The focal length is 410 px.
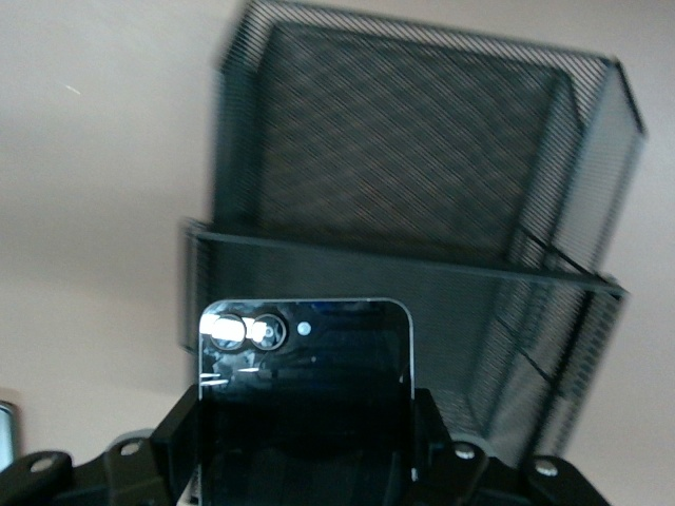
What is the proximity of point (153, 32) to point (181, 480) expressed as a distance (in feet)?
1.110

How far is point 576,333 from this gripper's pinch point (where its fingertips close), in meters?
0.194

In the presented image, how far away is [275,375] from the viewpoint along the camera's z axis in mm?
137

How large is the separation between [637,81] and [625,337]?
245 millimetres

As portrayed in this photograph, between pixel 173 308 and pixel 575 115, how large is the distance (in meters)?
0.399

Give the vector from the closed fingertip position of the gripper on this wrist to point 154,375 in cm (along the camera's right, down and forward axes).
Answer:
(-18.4, 6.8, 26.3)

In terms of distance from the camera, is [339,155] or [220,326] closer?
[220,326]

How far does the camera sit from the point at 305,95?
13.43 inches

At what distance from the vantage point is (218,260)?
259 millimetres

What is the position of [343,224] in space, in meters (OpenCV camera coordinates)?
(0.003, -0.028, 0.376)

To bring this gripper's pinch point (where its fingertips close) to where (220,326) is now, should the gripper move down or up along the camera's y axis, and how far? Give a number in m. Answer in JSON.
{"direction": "up", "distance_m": 0.036}

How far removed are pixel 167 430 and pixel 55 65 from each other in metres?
0.351

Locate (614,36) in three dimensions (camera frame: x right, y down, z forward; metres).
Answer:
(0.222, -0.177, 0.327)

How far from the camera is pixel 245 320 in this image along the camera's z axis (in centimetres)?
13.7

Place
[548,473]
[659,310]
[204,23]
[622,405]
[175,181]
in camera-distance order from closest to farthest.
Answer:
[548,473] → [204,23] → [175,181] → [659,310] → [622,405]

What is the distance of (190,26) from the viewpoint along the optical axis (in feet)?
1.068

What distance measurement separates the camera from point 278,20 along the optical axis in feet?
1.060

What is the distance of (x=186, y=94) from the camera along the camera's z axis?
1.119 ft

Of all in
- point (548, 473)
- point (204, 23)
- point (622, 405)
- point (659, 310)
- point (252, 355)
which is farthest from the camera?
point (622, 405)

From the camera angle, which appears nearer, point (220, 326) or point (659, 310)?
point (220, 326)

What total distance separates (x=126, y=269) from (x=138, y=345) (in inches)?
3.26

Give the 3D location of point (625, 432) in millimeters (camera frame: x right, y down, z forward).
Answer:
(317, 198, 448)

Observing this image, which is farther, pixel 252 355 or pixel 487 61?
pixel 487 61

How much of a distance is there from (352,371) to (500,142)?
0.288 metres

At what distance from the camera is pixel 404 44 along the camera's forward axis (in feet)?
1.077

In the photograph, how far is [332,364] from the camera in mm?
137

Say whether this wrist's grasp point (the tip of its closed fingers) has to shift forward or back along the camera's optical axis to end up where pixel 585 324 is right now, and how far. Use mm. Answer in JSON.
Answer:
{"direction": "forward", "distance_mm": 95}
